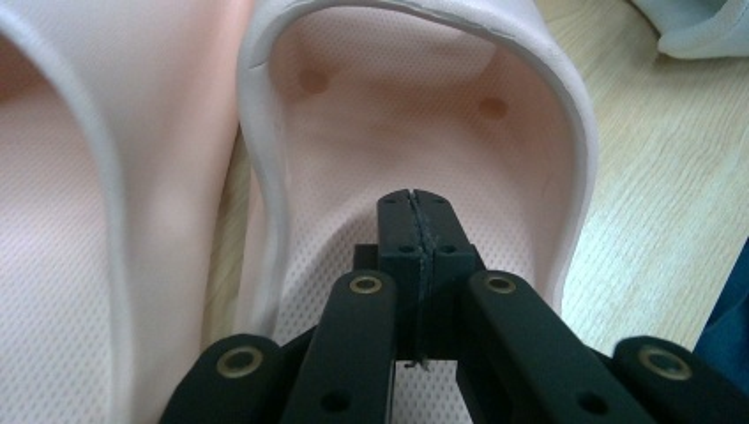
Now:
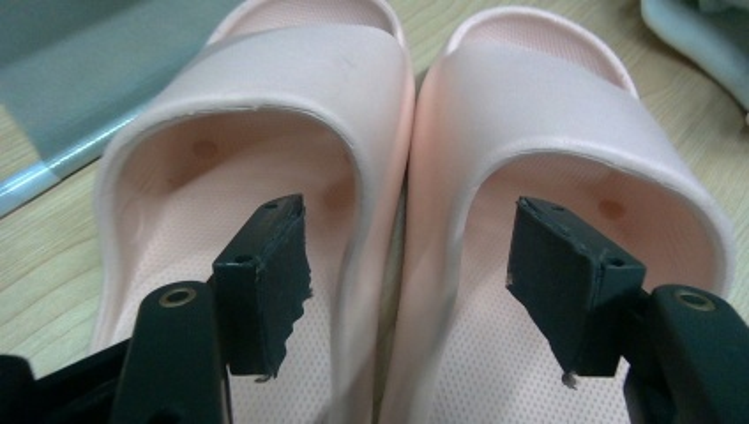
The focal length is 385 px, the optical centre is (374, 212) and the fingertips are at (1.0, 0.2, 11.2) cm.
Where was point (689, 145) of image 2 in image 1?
[597, 77]
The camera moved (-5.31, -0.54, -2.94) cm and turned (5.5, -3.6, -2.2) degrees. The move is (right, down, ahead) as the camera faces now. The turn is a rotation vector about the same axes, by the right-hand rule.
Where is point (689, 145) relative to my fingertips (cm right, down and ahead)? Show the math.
Same point in image 1: (597, 77)
Lens distortion: small
Corrected for the turn = (597, 77) rotated by (-5.5, 3.6, 2.2) degrees = (628, 122)
Disparity in x = 628 - 689 = -61 px
Pixels from centre = 628 - 374 = 254 px
Depth = (focal length · move right - pixels from centre · move ahead) / disparity = (385 · (-5.31) - 254 · (-2.94)) / (-61) = (-2044.35 - (-746.76)) / (-61) = -1297.59 / (-61) = 21.3 cm
Right of the camera ≈ 17.7 cm
Down from the camera ≈ -3.7 cm
From the fingertips = (right, down, depth) - fingertips = (17.7, -3.7, 21.3) - (1.0, 0.2, 11.2) = (16.7, -3.9, 10.1) cm
Is that point where the fingertips would close? no
